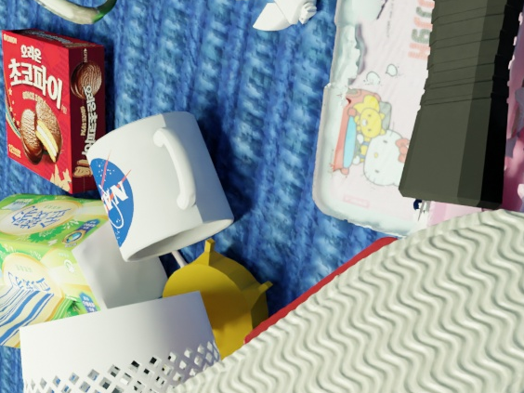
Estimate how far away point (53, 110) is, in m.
0.814
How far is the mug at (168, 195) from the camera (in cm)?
65.4
